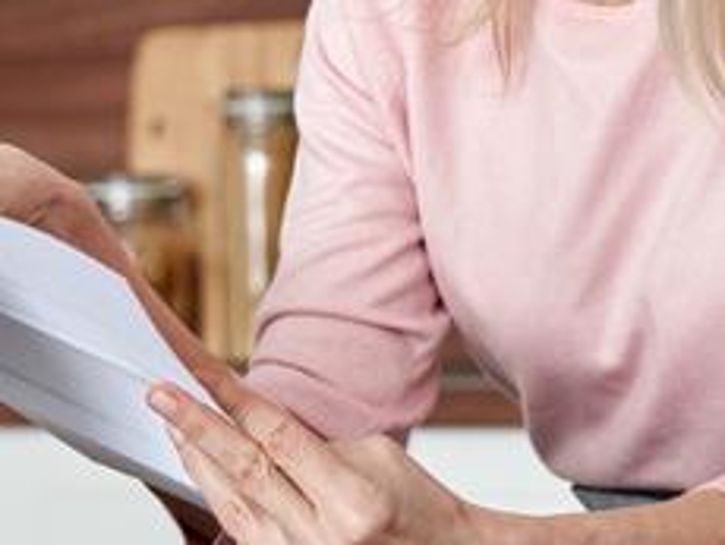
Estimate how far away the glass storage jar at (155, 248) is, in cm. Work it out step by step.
Endpoints: (101, 177), (198, 326)
True size ≈ 19.4 cm
Size in pixels = sqrt((198 - 101)^2 + (326 - 177)^2) = 178 px
Focal length ≈ 3090 px
Depth = focal length * true size / size in pixels = 3090 * 19.4 / 178 = 336.8 cm
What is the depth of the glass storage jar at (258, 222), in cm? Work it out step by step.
Endpoints: (244, 88), (244, 360)
True size ≈ 29.4 cm
Size in pixels = 360 - 88 = 272 px
Depth = focal length * true size / size in pixels = 3090 * 29.4 / 272 = 334.0 cm
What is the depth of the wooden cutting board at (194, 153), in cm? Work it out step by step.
Endpoints: (284, 20), (220, 356)
True size ≈ 38.9 cm
Size in pixels = sqrt((284 - 220)^2 + (356 - 20)^2) = 342 px
Depth = focal length * true size / size in pixels = 3090 * 38.9 / 342 = 351.5 cm
